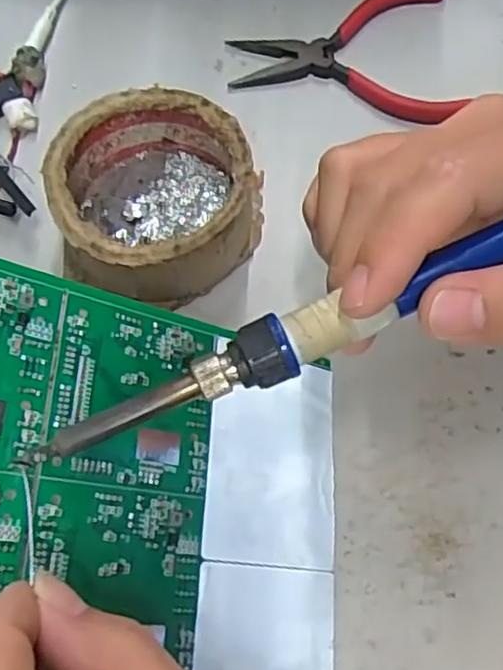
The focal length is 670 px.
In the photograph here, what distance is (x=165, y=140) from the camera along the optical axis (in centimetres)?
31.6

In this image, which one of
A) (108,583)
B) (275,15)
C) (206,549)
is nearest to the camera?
(108,583)

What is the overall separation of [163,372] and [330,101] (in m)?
0.186

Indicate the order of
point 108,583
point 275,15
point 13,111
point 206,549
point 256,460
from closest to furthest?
point 108,583, point 206,549, point 256,460, point 13,111, point 275,15

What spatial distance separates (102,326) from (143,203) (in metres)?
0.102

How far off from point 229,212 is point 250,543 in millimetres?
125

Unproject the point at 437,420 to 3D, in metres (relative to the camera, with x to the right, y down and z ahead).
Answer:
(0.078, 0.036, 0.280)

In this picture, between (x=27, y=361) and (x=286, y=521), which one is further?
(x=286, y=521)

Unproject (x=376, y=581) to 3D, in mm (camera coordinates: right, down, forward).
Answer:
(48, 95, 257)

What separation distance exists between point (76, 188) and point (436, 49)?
0.206 m

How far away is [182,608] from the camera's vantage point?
217 millimetres

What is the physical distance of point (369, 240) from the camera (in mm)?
183

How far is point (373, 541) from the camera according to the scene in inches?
10.35

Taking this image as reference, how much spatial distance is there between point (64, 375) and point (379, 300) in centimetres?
10.2

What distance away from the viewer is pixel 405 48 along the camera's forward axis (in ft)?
1.157

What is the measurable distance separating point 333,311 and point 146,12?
25.3cm

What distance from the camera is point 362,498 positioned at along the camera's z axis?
0.268 m

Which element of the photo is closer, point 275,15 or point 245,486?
point 245,486

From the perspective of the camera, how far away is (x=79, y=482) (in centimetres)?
20.8

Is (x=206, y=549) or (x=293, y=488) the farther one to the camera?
(x=293, y=488)

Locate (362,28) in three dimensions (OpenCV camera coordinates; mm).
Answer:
(59, -162, 348)

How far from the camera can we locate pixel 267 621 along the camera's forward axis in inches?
9.20

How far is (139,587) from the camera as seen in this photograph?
0.688ft
